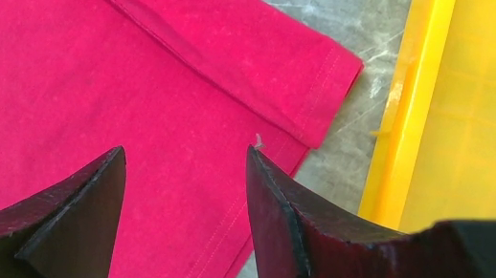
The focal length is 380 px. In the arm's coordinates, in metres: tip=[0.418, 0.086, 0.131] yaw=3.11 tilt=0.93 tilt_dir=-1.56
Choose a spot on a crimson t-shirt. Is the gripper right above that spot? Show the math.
Crimson t-shirt: pixel (27, 55)
Spot straight below the gripper: (199, 146)
Gap right in the picture ≈ -0.126 m
Gap up in the picture ≈ 0.065 m
Picture right, in the arm's axes = (cos(yaw), sin(yaw)) = (cos(3.11), sin(3.11)) = (-1.000, 0.032)
Picture up, in the arm's axes = (-sin(yaw), cos(yaw)) = (-0.032, -1.000)
Move = gap right · picture right + gap up · picture up = -0.126 · (-1.000, 0.032) + 0.065 · (-0.032, -1.000) = (0.124, -0.069) m
New position = tip + move = (0.418, 0.086) + (0.124, -0.069) = (0.542, 0.017) m
Distance to move = √(0.124² + (-0.069)²) = 0.142 m
Lined up (within 0.02 m)? 0.142 ≥ 0.02, so no
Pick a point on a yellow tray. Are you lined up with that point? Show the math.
Yellow tray: pixel (448, 74)
Spot straight below the gripper: (199, 146)
Gap right in the picture ≈ 0.171 m
Gap up in the picture ≈ 0.050 m
Picture right, in the arm's axes = (cos(yaw), sin(yaw)) = (cos(3.11), sin(3.11)) = (-1.000, 0.032)
Picture up, in the arm's axes = (-sin(yaw), cos(yaw)) = (-0.032, -1.000)
Move = gap right · picture right + gap up · picture up = 0.171 · (-1.000, 0.032) + 0.050 · (-0.032, -1.000) = (-0.173, -0.045) m
New position = tip + move = (0.418, 0.086) + (-0.173, -0.045) = (0.245, 0.041) m
Distance to move = √((-0.173)² + (-0.045)²) = 0.179 m
Lined up (within 0.02 m)? 0.179 ≥ 0.02, so no
